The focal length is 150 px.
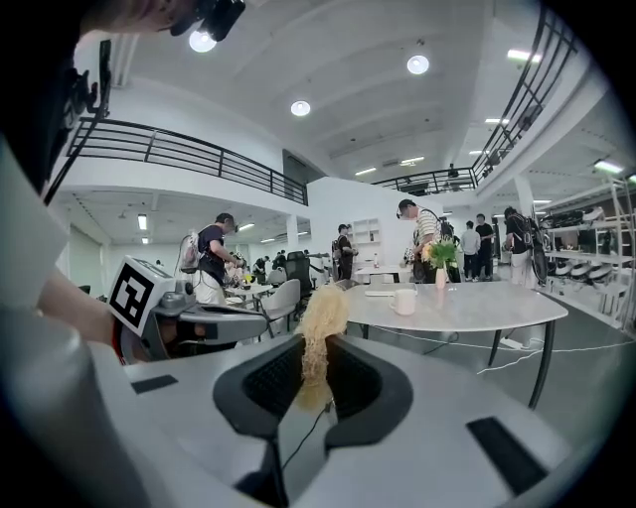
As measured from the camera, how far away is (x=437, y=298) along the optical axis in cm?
63.7

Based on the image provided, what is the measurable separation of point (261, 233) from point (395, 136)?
20.751ft

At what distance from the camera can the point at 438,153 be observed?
12.775 ft

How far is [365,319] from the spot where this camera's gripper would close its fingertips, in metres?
0.521

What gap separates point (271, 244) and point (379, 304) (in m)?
5.213

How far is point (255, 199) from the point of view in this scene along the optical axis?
328.0cm

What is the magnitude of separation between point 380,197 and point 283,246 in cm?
352.4

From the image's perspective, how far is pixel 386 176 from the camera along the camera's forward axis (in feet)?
17.274

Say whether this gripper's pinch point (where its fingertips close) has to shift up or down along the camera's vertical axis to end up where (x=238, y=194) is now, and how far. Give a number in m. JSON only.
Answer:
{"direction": "up", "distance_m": 1.452}

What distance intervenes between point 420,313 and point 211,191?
348.1cm

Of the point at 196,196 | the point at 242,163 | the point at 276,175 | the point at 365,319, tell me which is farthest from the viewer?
the point at 276,175

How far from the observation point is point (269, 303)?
134.2 cm

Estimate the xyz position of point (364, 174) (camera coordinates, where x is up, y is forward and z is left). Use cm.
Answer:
(359.2, 571.2, -195.1)

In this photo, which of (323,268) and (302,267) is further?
(323,268)

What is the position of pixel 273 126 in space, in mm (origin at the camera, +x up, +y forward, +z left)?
(4278, 3806, 1429)

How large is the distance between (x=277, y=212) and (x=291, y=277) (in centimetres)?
213.0

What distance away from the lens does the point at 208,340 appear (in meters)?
0.127

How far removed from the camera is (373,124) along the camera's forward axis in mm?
4070

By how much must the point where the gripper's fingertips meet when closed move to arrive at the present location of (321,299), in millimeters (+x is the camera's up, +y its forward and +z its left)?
(23, 3, -9)

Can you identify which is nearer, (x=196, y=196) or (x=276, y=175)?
(x=196, y=196)

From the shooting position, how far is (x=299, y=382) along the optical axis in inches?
3.58

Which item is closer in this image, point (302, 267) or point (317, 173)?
point (302, 267)

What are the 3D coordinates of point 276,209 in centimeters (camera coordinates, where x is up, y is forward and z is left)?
(129.8, 379.1, 109.5)

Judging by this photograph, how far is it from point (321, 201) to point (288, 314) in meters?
4.000

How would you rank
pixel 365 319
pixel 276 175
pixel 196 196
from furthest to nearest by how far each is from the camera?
pixel 276 175 → pixel 196 196 → pixel 365 319

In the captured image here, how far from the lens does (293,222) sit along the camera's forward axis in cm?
425.5

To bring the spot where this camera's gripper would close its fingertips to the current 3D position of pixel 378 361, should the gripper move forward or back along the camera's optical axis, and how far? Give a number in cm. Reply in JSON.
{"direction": "back", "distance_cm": 4.6}
